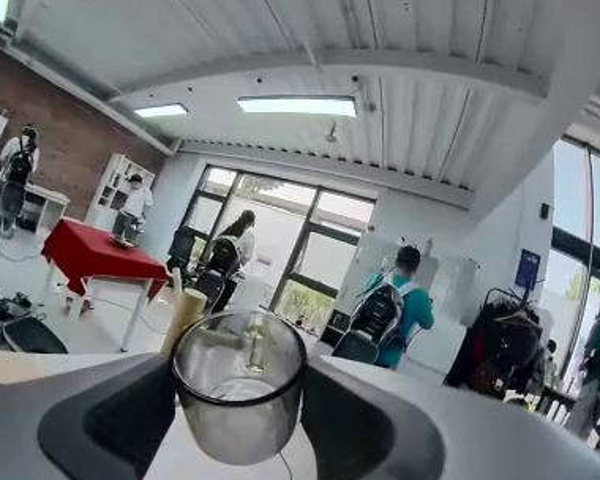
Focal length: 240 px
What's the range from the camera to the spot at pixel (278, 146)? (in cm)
375.4 cm
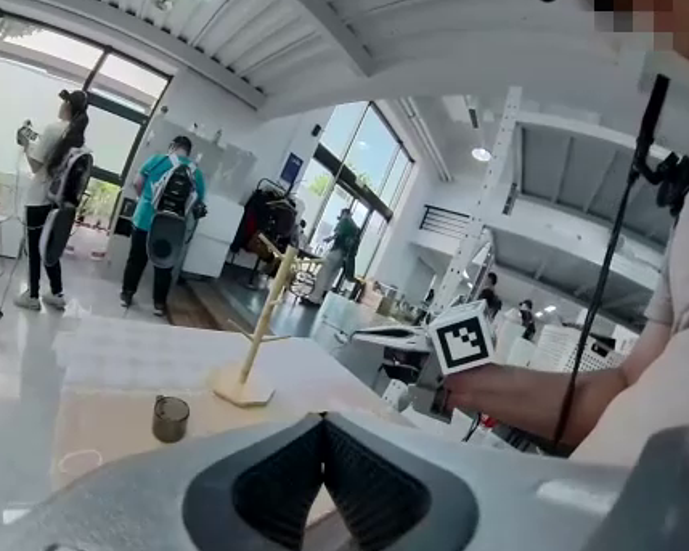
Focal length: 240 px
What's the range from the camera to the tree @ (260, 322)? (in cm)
48.5 cm
